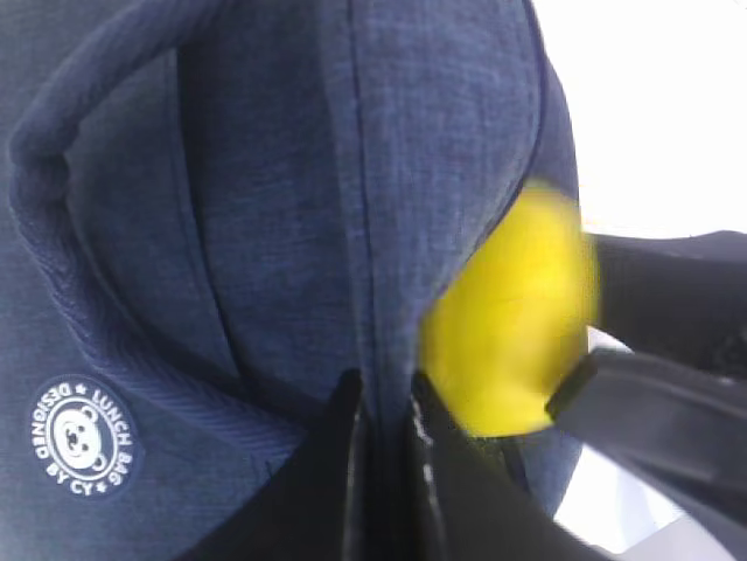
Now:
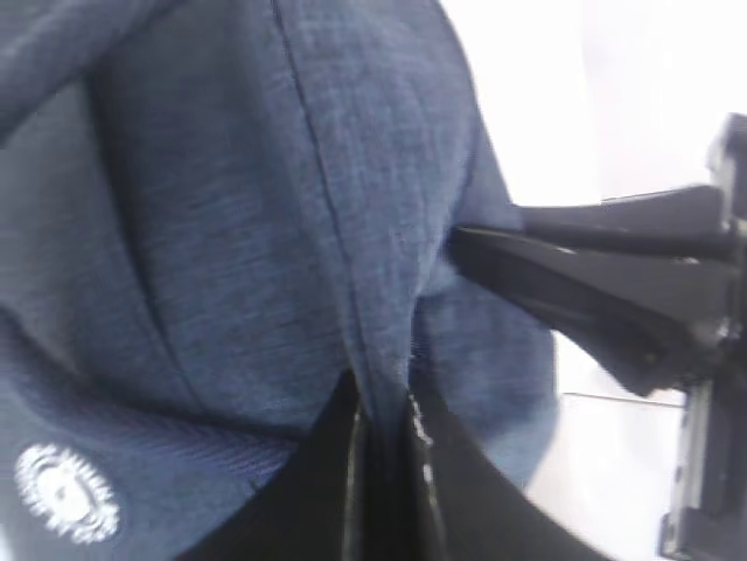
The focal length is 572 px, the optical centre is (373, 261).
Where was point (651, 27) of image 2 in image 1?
out of view
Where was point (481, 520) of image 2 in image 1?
on the gripper
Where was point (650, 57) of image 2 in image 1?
out of view
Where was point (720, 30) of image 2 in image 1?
out of view
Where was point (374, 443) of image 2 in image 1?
on the gripper
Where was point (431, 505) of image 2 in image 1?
on the gripper
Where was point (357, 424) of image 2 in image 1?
on the gripper
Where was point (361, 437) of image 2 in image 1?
on the gripper
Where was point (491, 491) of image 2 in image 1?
on the gripper
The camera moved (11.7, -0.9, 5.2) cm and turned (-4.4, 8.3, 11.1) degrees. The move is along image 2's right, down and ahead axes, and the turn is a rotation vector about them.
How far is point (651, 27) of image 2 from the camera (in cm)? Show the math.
In image 1: out of view, so can't triangulate
Depth: about 58.6 cm
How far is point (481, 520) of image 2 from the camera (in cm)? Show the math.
In image 1: it moves with the camera, so can't triangulate
Depth: about 6.8 cm
